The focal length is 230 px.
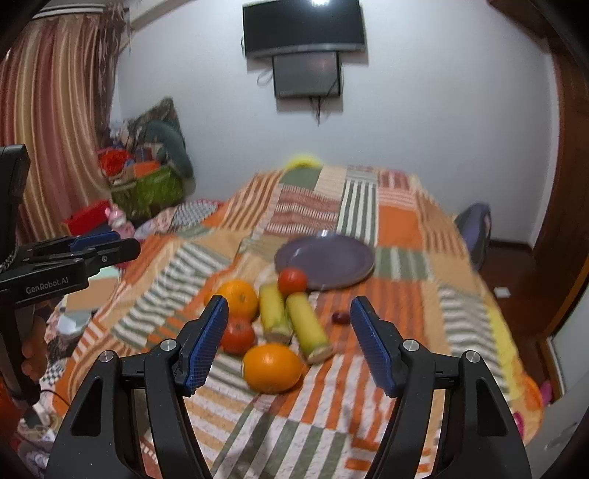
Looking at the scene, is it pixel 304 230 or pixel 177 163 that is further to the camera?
pixel 177 163

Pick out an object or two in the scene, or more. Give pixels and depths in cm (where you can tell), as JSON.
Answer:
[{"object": "small dark red fruit", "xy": [340, 317], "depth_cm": 29.6}, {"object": "red box", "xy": [86, 217]}, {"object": "purple plate", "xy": [326, 259], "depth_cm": 44.2}, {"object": "TV", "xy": [303, 27]}, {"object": "bedspread", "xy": [405, 294], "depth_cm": 32.9}]

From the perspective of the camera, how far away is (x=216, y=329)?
0.094 metres

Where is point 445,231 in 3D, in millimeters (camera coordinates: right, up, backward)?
(412, 34, -490)

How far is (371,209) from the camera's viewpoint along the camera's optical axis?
0.578 metres

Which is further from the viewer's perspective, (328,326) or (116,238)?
(328,326)

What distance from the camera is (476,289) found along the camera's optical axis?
1.089 feet

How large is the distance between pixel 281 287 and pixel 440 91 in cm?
148.8

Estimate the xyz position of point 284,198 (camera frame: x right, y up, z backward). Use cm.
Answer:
(-0.8, 13.1, -63.3)

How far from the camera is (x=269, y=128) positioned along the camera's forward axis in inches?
52.47

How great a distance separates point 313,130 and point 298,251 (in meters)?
1.095

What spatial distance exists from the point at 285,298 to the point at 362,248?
19.9 centimetres

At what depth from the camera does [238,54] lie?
3.524 feet

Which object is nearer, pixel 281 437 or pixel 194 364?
pixel 194 364

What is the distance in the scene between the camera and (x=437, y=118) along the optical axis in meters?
1.018

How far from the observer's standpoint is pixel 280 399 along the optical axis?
0.640 ft

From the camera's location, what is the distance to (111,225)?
80.2 cm

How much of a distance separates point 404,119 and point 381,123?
0.156m
